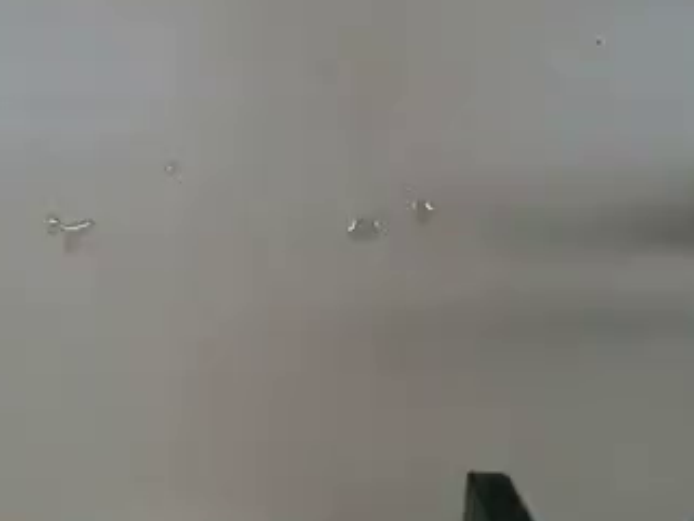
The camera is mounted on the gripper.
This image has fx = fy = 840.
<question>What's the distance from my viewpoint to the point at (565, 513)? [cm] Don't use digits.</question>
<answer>seventy-one centimetres</answer>
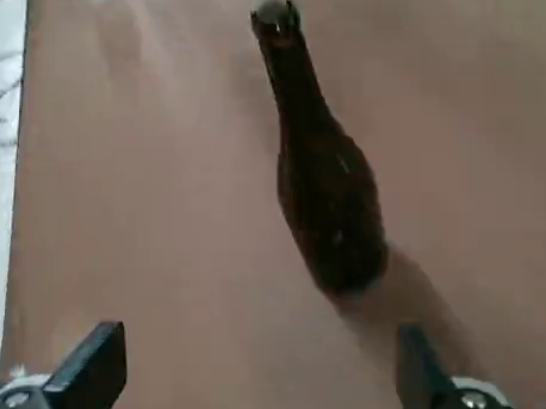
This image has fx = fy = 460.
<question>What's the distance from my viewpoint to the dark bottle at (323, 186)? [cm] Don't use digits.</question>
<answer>thirty-six centimetres</answer>
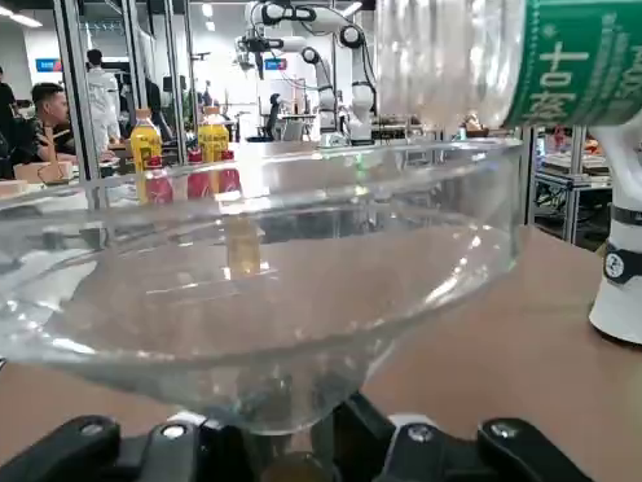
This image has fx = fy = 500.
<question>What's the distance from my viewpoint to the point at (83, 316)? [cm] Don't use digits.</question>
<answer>ten centimetres</answer>
